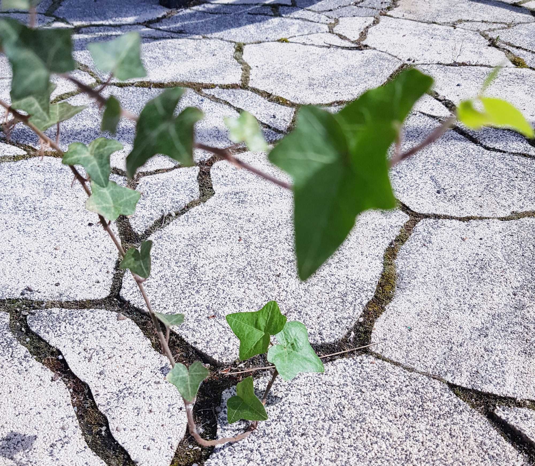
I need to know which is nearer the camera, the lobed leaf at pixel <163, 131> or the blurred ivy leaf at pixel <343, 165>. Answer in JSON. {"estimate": "blurred ivy leaf"}
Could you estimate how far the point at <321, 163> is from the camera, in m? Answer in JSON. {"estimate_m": 0.237}
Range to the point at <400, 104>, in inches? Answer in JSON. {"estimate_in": 9.9}
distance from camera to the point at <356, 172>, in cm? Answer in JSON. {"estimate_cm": 23.6}
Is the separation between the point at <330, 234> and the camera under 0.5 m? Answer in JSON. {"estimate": true}
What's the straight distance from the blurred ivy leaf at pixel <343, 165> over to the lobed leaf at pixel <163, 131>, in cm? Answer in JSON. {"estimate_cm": 7.7}
